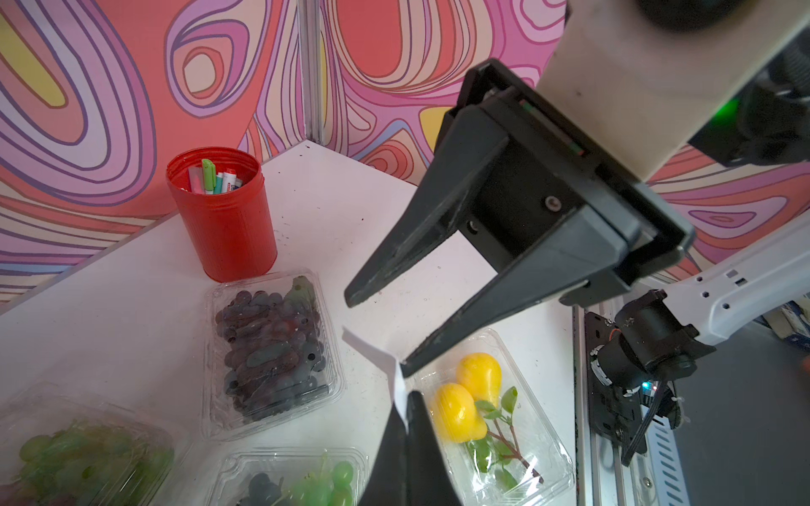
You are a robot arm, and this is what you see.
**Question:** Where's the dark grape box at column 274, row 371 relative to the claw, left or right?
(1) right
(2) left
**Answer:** 2

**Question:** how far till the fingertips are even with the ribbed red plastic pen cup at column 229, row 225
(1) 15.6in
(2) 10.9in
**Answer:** 2

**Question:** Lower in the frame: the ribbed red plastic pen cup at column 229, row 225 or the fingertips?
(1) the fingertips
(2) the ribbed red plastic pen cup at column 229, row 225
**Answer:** 1

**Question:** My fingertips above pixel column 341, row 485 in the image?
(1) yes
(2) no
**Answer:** 1

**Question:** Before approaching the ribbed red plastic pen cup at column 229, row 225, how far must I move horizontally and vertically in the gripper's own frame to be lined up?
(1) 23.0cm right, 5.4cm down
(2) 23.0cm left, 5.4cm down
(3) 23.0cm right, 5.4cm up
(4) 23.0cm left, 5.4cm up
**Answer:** 2

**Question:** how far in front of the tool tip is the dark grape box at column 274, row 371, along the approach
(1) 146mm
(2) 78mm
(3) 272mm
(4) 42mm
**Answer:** 1

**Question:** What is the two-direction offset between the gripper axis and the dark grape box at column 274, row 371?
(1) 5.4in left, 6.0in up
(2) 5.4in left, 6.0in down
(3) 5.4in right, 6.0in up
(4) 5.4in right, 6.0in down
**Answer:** 2

